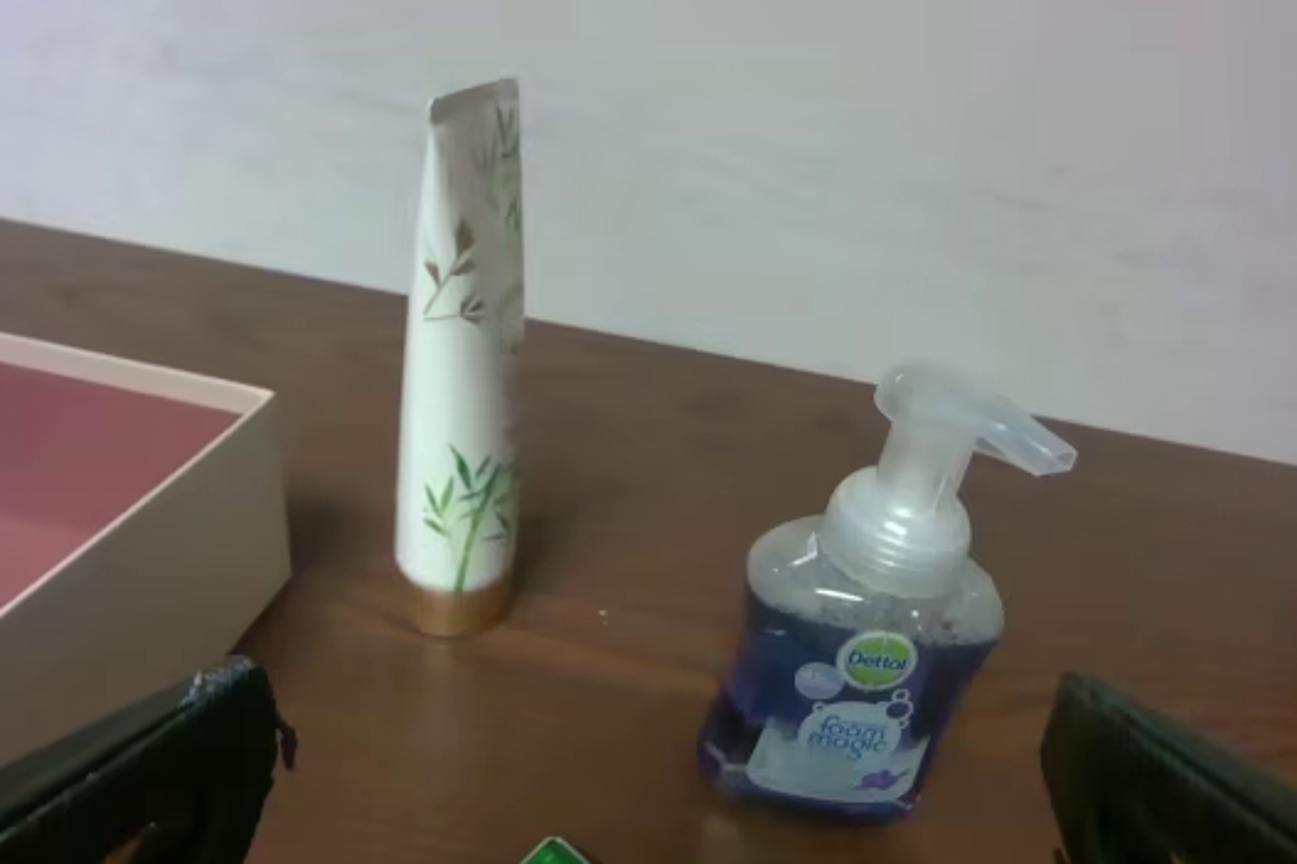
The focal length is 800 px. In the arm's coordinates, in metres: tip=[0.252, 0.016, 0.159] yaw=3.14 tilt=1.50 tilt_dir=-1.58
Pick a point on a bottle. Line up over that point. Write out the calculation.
Bottle: at (872, 604)
Spot straight below the gripper: below the picture
Gap right in the picture ~ 0.072 m
Gap up in the picture ~ 0.115 m
Picture right, in the arm's axes = (cos(yaw), sin(yaw)) = (cos(3.14), sin(3.14)) = (-1.000, 0.002)
Picture up, in the arm's axes = (-sin(yaw), cos(yaw)) = (-0.002, -1.000)
Move = gap right * picture right + gap up * picture up = 0.072 * (-1.000, 0.002) + 0.115 * (-0.002, -1.000) = (-0.072, -0.115) m
Goal = tip + move = (0.252, 0.016) + (-0.072, -0.115) = (0.180, -0.099) m
Length of the move = sqrt((-0.072)**2 + (-0.115)**2) = 0.136 m
Lined up before moving (within 0.02 m)? 0.136 >= 0.02, so no
